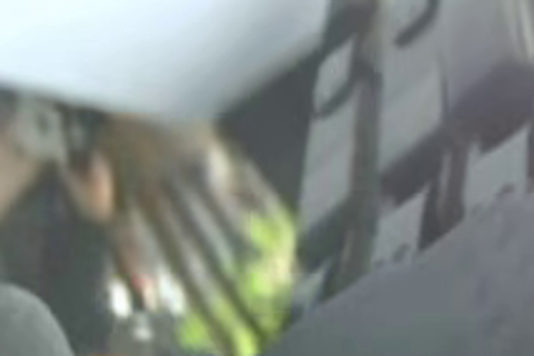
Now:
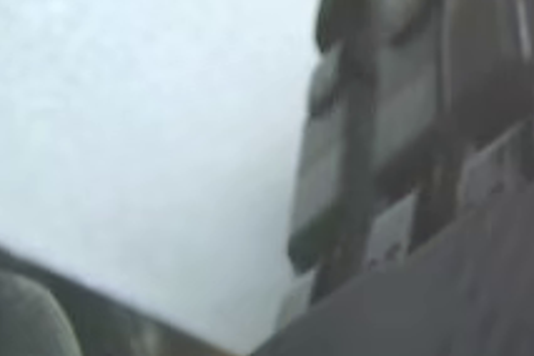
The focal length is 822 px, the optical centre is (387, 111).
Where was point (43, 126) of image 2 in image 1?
out of view
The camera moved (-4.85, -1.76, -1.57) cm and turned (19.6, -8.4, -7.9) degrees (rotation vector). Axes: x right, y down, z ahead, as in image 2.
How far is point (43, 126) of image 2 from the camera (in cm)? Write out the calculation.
Same point in image 1: out of view, so can't triangulate
Depth by eye ≈ 34.5 cm
